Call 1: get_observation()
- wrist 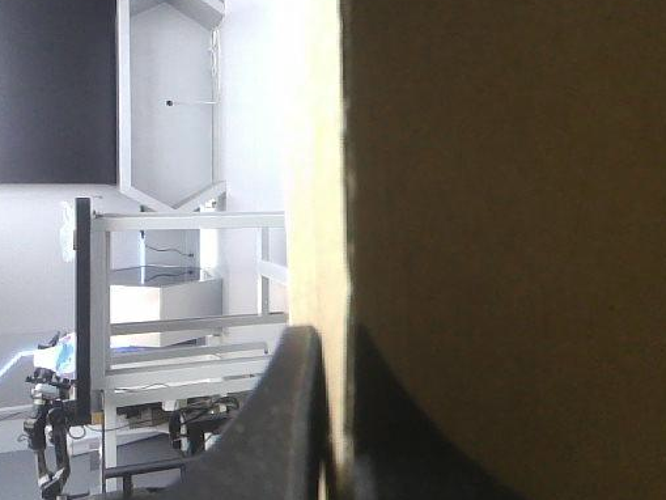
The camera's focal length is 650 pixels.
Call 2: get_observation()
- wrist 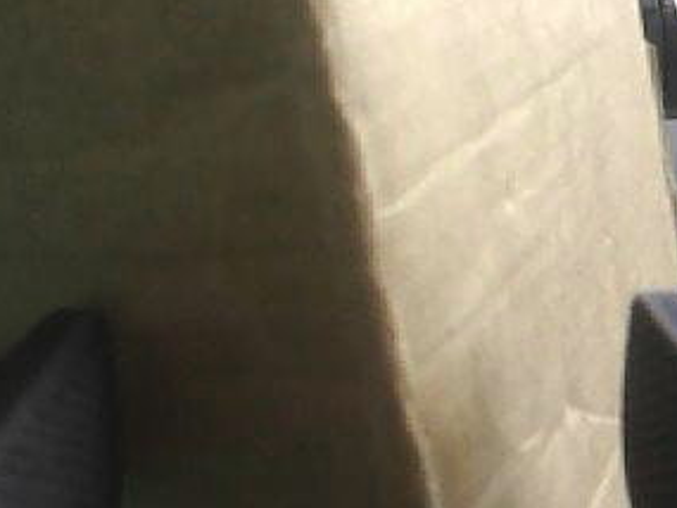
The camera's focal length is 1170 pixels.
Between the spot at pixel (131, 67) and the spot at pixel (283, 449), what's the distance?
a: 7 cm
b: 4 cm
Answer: b
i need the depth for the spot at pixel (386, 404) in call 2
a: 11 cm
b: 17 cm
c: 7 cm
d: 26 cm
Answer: a
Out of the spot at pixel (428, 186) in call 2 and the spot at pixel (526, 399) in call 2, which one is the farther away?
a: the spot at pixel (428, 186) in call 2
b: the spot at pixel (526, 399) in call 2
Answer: b
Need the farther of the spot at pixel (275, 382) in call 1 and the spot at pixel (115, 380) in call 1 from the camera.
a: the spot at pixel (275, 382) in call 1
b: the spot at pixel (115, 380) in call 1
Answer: b
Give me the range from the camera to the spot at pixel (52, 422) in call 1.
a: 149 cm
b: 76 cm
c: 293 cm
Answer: c
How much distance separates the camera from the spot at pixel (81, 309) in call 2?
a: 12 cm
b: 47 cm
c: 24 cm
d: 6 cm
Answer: a
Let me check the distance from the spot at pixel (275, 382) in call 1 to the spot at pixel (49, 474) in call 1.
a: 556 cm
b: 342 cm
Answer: b
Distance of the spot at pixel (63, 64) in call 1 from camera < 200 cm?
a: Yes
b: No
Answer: b
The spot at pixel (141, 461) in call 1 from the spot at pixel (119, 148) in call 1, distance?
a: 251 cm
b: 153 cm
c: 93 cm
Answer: b
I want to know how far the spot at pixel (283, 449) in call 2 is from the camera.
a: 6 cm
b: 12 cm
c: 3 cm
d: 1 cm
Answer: b
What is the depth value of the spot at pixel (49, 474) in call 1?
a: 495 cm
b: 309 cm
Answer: b
